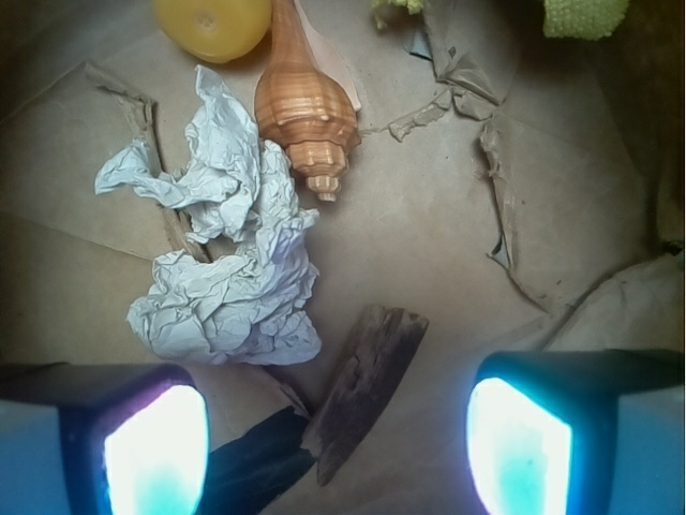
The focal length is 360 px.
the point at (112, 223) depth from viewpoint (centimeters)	11.8
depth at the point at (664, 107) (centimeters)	10.9
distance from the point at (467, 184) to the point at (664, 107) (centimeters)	7.6
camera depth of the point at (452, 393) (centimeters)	13.1
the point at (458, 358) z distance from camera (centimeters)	13.0
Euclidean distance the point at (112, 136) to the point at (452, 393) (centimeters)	15.1
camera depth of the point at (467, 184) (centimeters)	12.3
